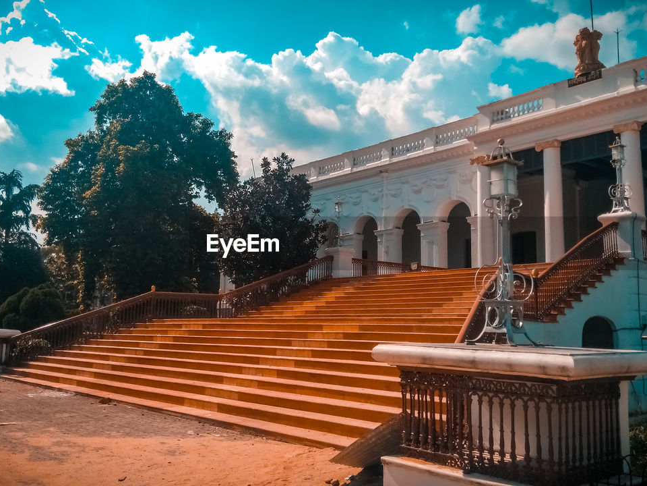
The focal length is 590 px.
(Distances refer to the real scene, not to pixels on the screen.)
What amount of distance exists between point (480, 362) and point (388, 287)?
13.2 m

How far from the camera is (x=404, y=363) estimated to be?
4.63m

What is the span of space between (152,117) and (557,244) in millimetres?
18233

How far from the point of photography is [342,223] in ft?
90.3

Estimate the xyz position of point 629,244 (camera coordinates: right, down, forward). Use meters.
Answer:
(6.47, 0.02, 12.49)

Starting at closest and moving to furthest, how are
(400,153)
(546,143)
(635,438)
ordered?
(635,438), (546,143), (400,153)

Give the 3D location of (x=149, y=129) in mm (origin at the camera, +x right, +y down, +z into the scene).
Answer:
(-7921, -5182, 26749)

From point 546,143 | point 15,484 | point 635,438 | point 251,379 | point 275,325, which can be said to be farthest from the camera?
point 546,143

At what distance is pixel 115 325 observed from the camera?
1821cm

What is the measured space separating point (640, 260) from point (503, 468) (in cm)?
1017

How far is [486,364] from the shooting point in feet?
13.1

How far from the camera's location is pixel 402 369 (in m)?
4.76

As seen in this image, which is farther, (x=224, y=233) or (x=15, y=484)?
(x=224, y=233)

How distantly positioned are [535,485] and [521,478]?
3.9 inches

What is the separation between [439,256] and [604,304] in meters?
11.7

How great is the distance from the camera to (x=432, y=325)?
449 inches

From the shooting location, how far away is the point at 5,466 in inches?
242

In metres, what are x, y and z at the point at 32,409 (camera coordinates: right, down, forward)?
(-5.05, 2.88, 10.14)

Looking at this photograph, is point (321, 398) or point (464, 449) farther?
point (321, 398)

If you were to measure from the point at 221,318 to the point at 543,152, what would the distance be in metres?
12.2

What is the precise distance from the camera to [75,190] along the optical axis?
2597 cm

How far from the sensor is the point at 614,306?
39.6 ft

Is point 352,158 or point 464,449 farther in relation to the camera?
point 352,158
